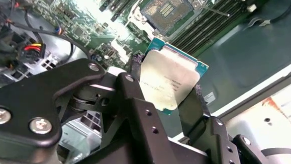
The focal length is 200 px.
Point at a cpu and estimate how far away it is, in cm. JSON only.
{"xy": [171, 76], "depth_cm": 14.4}
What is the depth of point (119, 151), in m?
0.070
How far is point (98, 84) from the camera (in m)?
0.104
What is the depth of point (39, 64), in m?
0.328
